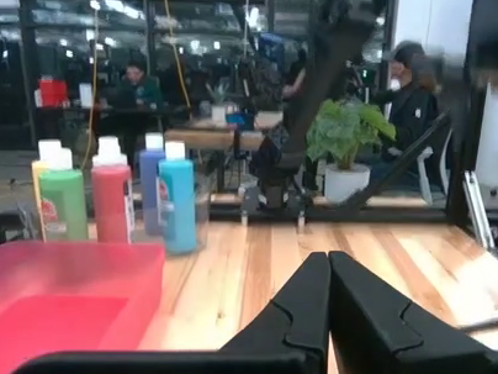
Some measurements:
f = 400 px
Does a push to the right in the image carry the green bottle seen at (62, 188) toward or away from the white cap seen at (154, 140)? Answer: Toward.
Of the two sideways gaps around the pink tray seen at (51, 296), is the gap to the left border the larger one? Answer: No.
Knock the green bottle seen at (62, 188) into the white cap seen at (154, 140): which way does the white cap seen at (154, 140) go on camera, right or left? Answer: Right.
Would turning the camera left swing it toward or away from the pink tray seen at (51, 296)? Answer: Toward.
